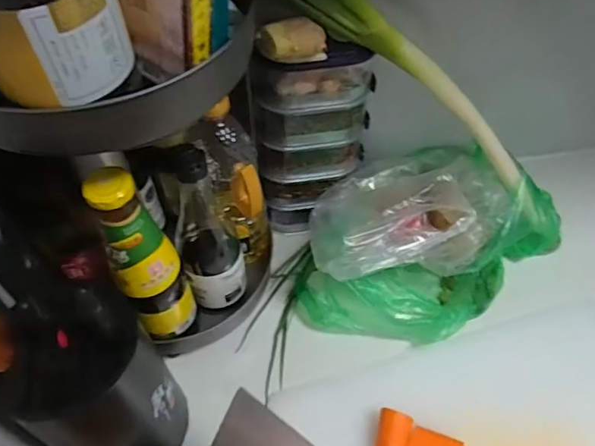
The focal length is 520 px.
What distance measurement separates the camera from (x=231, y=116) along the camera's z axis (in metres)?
0.534

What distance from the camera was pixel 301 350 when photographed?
2.112 ft

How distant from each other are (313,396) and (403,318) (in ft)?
0.471

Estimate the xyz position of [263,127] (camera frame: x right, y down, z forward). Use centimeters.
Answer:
(-4.0, -11.3, 61.1)

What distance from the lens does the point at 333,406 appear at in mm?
618

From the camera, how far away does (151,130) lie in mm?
380

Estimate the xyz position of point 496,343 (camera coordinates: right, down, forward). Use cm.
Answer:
(23.7, 14.4, 61.7)

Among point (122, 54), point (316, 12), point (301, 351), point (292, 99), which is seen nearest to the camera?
point (122, 54)

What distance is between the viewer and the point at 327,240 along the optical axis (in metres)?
0.645

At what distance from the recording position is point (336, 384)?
63.0cm

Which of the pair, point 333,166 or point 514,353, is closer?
point 514,353

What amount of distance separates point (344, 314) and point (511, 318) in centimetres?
19.8

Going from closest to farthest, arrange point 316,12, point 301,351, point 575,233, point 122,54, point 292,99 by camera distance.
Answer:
point 122,54
point 316,12
point 292,99
point 301,351
point 575,233

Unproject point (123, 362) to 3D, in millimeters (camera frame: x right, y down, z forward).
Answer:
(-138, 111, 410)

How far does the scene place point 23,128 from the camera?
0.338 metres

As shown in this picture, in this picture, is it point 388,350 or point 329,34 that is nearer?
point 329,34

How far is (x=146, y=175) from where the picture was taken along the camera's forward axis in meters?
0.629

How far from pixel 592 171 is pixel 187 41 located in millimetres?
757

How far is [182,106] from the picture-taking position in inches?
15.03

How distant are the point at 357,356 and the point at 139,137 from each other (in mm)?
398

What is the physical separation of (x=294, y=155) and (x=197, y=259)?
189mm

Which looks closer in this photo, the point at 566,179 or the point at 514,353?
the point at 514,353

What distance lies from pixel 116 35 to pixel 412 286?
1.632 feet
